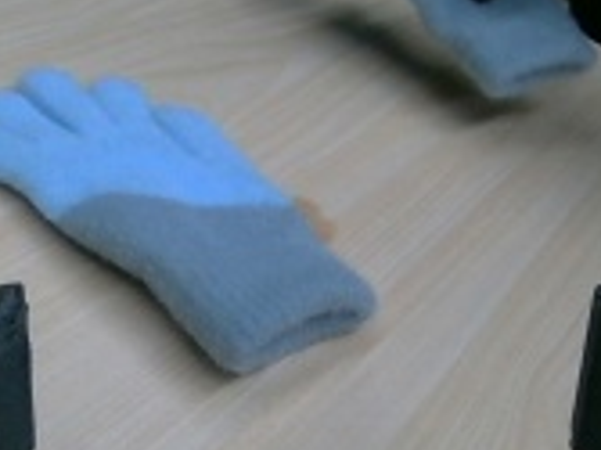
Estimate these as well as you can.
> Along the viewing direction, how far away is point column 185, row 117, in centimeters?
26.3 cm
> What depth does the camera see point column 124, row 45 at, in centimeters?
30.5 cm
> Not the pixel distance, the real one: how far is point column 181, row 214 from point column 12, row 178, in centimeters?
5.0 cm
